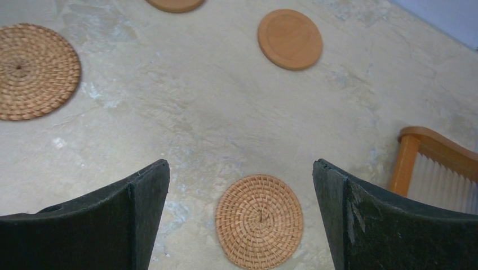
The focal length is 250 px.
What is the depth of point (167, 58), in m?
0.289
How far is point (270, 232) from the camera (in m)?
0.262
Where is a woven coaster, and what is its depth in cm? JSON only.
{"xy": [259, 222], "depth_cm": 26.2}
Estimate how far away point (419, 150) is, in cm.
32.3
